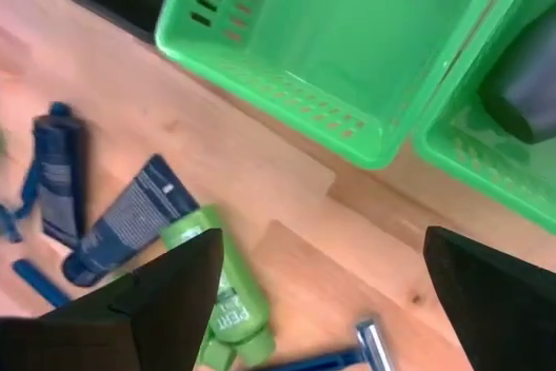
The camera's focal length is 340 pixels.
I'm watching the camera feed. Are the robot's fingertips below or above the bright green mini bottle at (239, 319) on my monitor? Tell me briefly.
The robot's fingertips appear above the bright green mini bottle at (239, 319) in the image.
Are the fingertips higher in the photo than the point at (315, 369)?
Yes.
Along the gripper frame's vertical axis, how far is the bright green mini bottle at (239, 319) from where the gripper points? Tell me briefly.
That's 85 millimeters down, gripper frame.
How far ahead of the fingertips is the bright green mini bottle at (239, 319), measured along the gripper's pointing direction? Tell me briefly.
63 millimeters along the approach axis.
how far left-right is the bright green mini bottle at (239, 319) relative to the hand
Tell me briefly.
That's 45 millimeters to the left.
